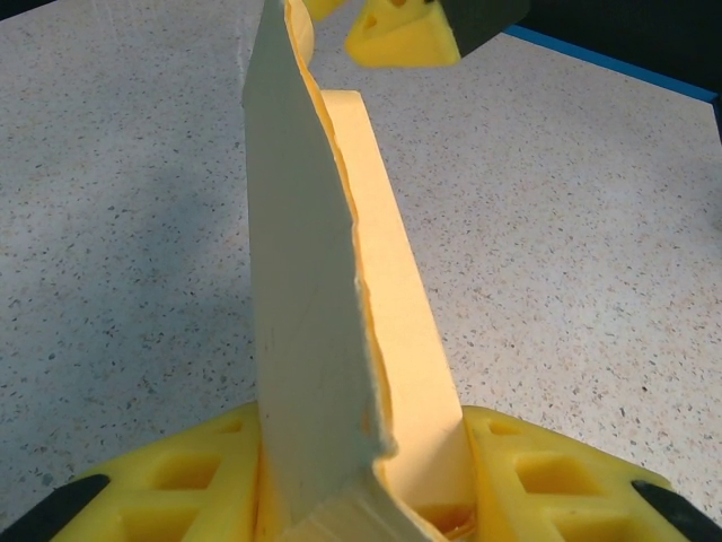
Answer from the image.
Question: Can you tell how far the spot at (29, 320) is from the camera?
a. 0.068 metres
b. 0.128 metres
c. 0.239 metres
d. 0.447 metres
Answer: c. 0.239 metres

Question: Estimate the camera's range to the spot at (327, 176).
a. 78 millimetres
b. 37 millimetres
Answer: a. 78 millimetres

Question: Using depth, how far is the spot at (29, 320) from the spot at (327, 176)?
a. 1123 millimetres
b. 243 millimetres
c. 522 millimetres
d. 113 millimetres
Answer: b. 243 millimetres

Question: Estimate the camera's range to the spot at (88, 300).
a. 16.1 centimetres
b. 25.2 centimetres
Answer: b. 25.2 centimetres

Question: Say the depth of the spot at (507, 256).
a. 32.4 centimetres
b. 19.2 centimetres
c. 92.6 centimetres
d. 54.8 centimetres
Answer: a. 32.4 centimetres

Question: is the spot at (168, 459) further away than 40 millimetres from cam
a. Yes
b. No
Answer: a. Yes

